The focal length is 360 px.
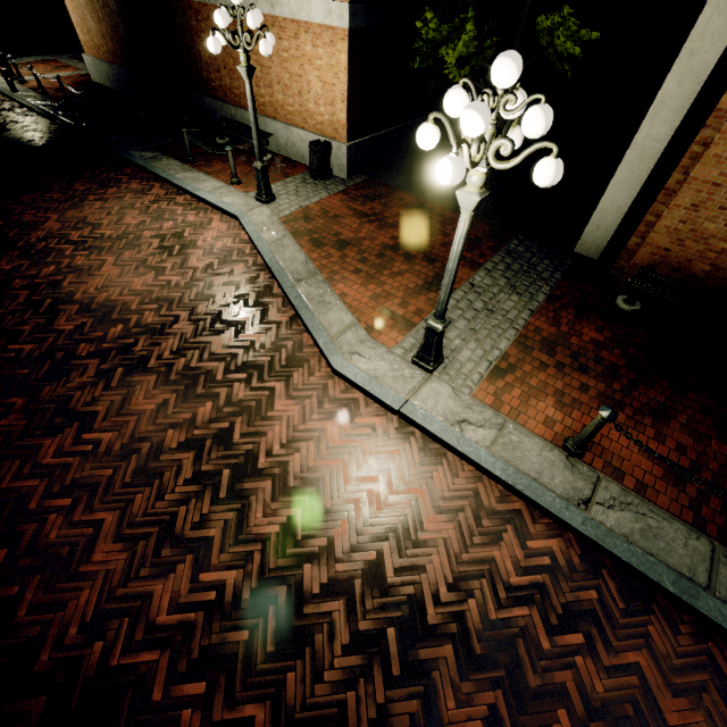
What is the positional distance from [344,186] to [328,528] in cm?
875

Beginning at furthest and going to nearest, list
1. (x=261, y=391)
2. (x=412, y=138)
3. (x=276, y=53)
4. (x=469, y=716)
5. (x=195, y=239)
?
(x=412, y=138) > (x=276, y=53) > (x=195, y=239) > (x=261, y=391) > (x=469, y=716)

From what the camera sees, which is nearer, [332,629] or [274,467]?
[332,629]

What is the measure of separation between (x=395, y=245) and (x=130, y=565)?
7.00 metres

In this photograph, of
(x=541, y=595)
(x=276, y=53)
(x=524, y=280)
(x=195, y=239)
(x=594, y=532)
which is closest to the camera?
(x=541, y=595)

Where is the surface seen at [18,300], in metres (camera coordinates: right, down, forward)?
(-5.99, -1.09, 6.31)

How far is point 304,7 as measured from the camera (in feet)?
26.8

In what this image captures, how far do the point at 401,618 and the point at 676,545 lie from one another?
3.15 meters

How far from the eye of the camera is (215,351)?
18.9 ft

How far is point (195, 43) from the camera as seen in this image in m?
11.0

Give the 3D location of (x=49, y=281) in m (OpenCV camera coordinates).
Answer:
(-5.80, -1.52, 6.71)

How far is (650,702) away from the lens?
324 centimetres

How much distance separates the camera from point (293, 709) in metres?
3.09

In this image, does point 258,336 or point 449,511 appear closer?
point 449,511

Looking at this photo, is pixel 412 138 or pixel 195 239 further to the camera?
pixel 412 138

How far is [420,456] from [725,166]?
6500 millimetres

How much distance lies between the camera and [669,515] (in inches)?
167

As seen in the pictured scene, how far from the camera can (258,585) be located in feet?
12.1

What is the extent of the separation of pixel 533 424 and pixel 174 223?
27.8 ft

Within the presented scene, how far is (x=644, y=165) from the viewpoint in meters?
6.73

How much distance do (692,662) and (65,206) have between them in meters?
13.1

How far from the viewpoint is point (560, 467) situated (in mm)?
4574

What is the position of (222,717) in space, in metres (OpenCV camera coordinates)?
(-1.18, 2.95, 3.03)
